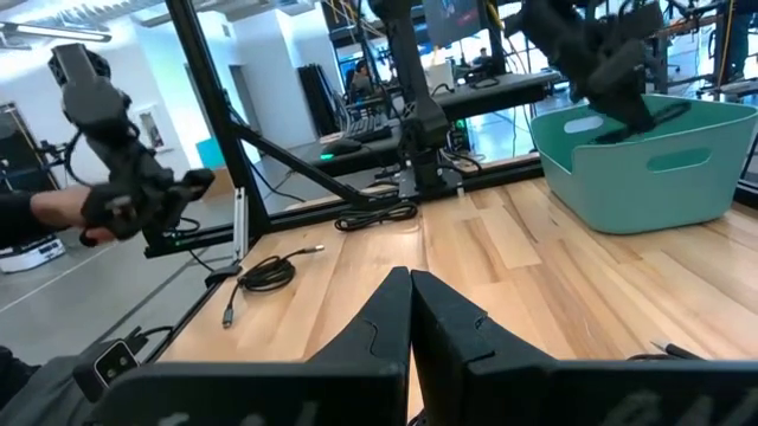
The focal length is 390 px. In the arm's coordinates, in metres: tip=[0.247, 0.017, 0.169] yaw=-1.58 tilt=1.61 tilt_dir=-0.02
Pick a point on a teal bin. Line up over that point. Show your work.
Teal bin: at (651, 182)
Where the gripper would land: below the image
Error right in the image ≈ 0.265 m
Error up in the image ≈ 0.302 m
Image right, in the arm's axes = (cos(yaw), sin(yaw)) = (cos(-1.58), sin(-1.58)) = (-0.009, -1.000)
Image up, in the arm's axes = (-sin(yaw), cos(yaw)) = (1.000, -0.009)
Move = error right × image right + error up × image up = 0.265 × (-0.009, -1.000) + 0.302 × (1.000, -0.009) = (0.300, -0.268) m
New position = tip + move = (0.247, 0.017) + (0.300, -0.268) = (0.547, -0.251) m
Length of the move = √(0.300² + (-0.268)²) = 0.402 m
Lined up to begin with (within 0.02 m)? 0.402 ≥ 0.02, so no
